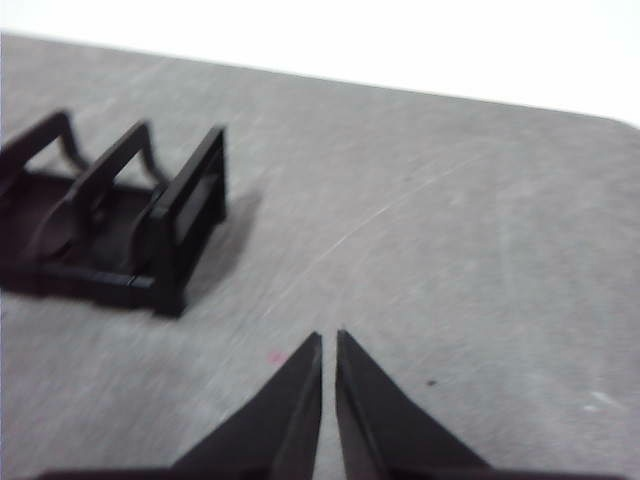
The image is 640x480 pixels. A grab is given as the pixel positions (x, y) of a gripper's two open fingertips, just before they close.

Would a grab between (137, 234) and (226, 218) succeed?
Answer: Yes

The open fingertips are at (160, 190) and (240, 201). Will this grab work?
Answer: Yes

